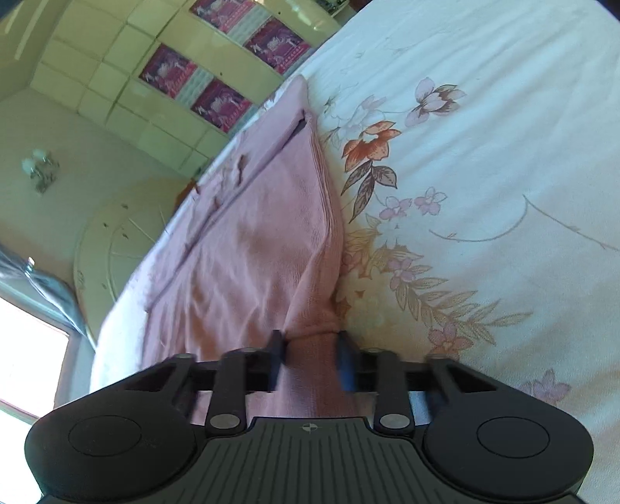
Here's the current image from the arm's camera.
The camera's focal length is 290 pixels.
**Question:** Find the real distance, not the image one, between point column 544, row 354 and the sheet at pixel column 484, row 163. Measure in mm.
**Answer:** approx. 107 mm

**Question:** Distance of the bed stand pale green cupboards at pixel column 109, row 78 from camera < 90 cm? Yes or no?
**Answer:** no

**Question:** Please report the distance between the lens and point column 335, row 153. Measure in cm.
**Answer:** approx. 26 cm

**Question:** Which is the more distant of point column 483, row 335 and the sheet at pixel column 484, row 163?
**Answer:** the sheet at pixel column 484, row 163

